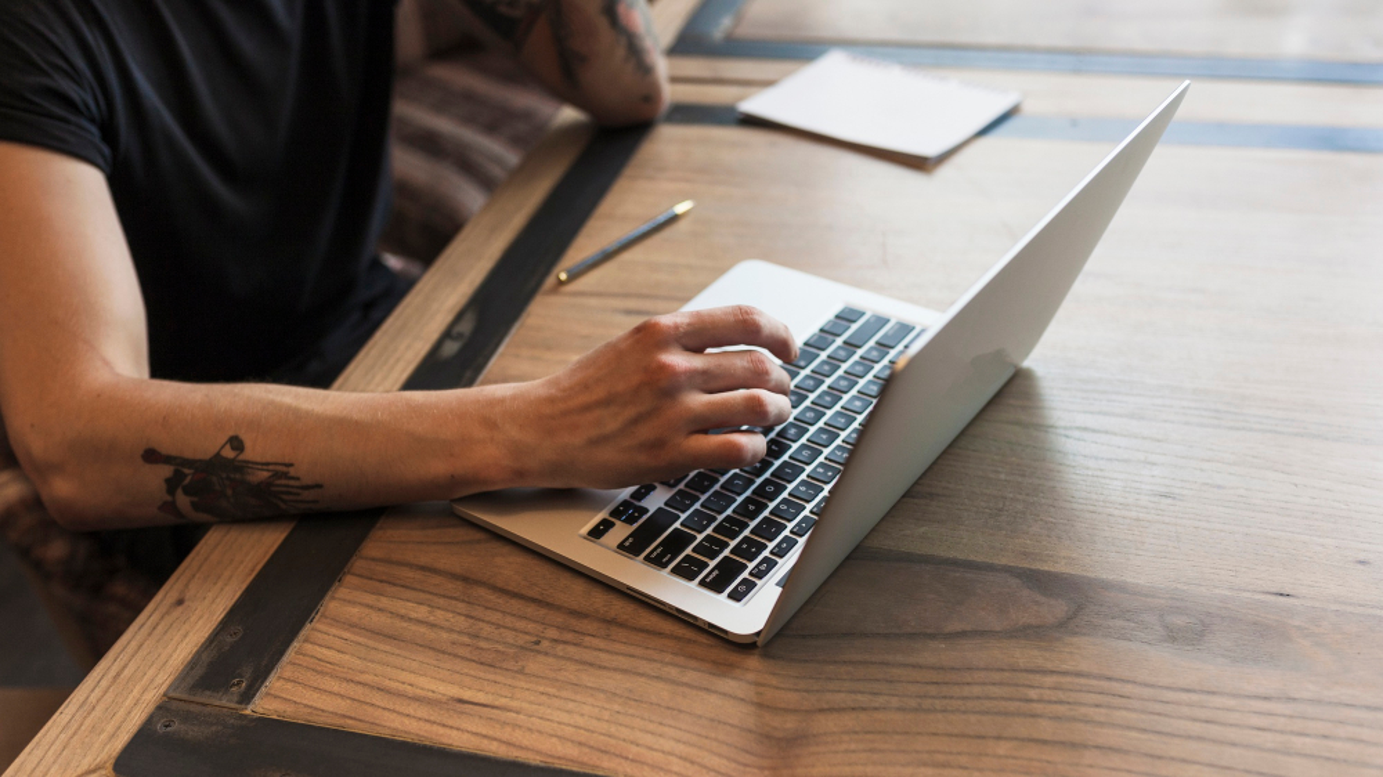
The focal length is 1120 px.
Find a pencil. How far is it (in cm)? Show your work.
Location: (623, 242)
Opposite edges: (558, 281), (693, 202)
Size in pixels = sqrt((693 - 558)^2 + (281 - 202)^2) = 156 px
Real size ≈ 12.1 cm
Distance from the camera = focal length * real size / size in pixels = 1120 * 12.1 / 156 = 86.9 cm
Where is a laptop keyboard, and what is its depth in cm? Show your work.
Location: (771, 490)
Opposite edges: (665, 573), (909, 324)
Size in pixels = sqrt((909 - 665)^2 + (573 - 324)^2) = 349 px
Real size ≈ 19.9 cm
Distance from the camera = focal length * real size / size in pixels = 1120 * 19.9 / 349 = 63.9 cm
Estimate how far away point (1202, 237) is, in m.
0.834
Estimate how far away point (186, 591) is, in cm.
62.8
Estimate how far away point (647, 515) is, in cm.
63.5
